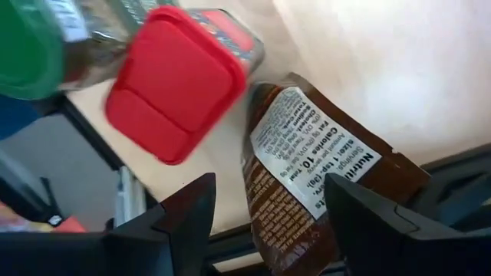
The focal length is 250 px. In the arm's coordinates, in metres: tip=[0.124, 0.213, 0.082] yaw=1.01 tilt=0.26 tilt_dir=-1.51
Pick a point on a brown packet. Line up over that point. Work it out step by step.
Brown packet: at (294, 150)
Where the gripper would land: (274, 163)
Offset right in the image ~ 0.009 m
Offset up in the image ~ 0.007 m
Image right, in the arm's axes = (cos(yaw), sin(yaw)) = (cos(1.01), sin(1.01)) = (0.532, 0.847)
Image up, in the arm's axes = (-sin(yaw), cos(yaw)) = (-0.847, 0.532)
Move = offset right * image right + offset up * image up = 0.009 * (0.532, 0.847) + 0.007 * (-0.847, 0.532) = (-0.001, 0.011) m
Target = tip + move = (0.124, 0.213) + (-0.001, 0.011) = (0.123, 0.224) m
Distance to move = sqrt((-0.001)**2 + 0.011**2) = 0.011 m
Already lined up (within 0.02 m)? 0.011 < 0.02, so yes
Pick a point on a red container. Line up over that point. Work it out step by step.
Red container: at (181, 83)
Where the gripper would land: (274, 163)
Offset right in the image ~ -0.041 m
Offset up in the image ~ 0.038 m
Image right, in the arm's axes = (cos(yaw), sin(yaw)) = (cos(1.01), sin(1.01)) = (0.532, 0.847)
Image up, in the arm's axes = (-sin(yaw), cos(yaw)) = (-0.847, 0.532)
Move = offset right * image right + offset up * image up = -0.041 * (0.532, 0.847) + 0.038 * (-0.847, 0.532) = (-0.054, -0.015) m
Target = tip + move = (0.124, 0.213) + (-0.054, -0.015) = (0.070, 0.198) m
Distance to move = sqrt((-0.054)**2 + (-0.015)**2) = 0.056 m
Already lined up (within 0.02 m)? 0.056 >= 0.02, so no
